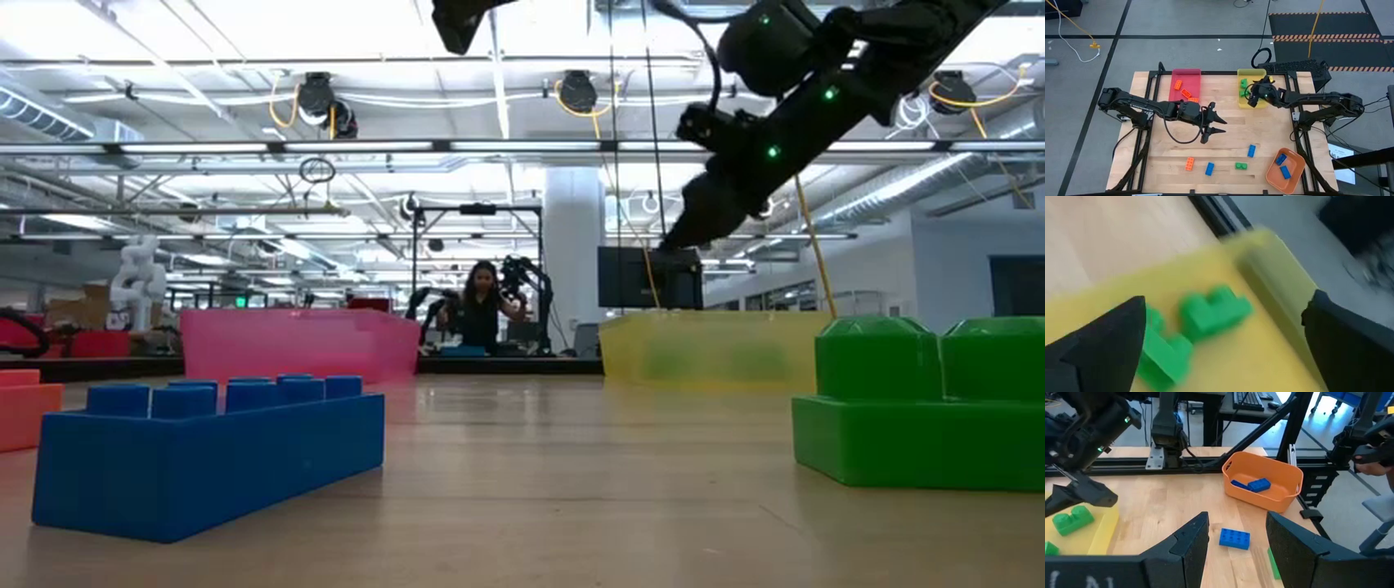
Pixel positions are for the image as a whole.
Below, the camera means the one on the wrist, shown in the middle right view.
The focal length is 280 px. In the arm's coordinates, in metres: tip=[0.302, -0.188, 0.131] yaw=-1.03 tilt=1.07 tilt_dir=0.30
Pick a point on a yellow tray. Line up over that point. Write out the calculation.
Yellow tray: at (1203, 354)
Where the gripper would land: (1136, 386)
Gap right in the image ≈ 0.053 m
Gap up in the image ≈ 0.031 m
Image right, in the arm's axes = (cos(yaw), sin(yaw)) = (cos(-1.03), sin(-1.03)) = (0.515, -0.857)
Image up, in the arm's axes = (-sin(yaw), cos(yaw)) = (0.857, 0.515)
Move = gap right * image right + gap up * image up = 0.053 * (0.515, -0.857) + 0.031 * (0.857, 0.515) = (0.054, -0.029) m
New position = tip + move = (0.302, -0.188) + (0.054, -0.029) = (0.356, -0.217) m
Distance to move = sqrt(0.054^2 + (-0.029)^2) = 0.061 m
Already lined up (within 0.02 m)? 0.061 >= 0.02, so no
